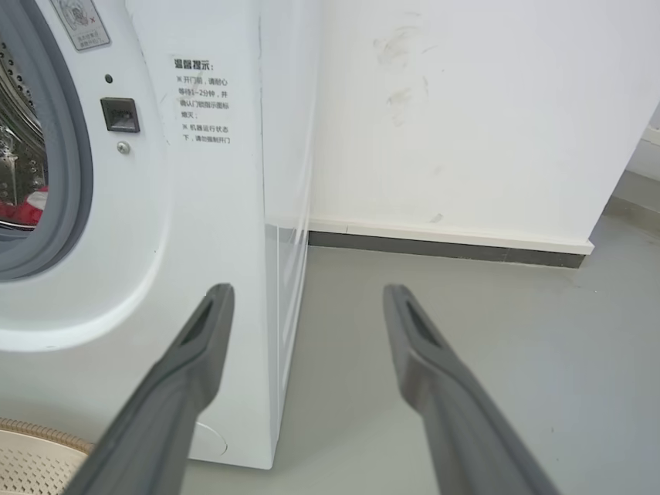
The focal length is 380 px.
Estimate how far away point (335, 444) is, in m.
0.58
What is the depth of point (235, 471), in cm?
54.1
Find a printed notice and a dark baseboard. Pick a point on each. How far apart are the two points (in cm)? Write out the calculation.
Printed notice: at (203, 98), depth ~ 22.5 cm
Dark baseboard: at (320, 239), depth ~ 99.0 cm
Difference in the image plane ~ 10.7 cm
Depth difference = 99.0 - 22.5 = 76.5 cm
Total distance = sqrt(difference in the image plane**2 + depth difference**2) = sqrt(10.7**2 + 76.5**2) = 77.2 cm
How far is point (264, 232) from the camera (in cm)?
28.3
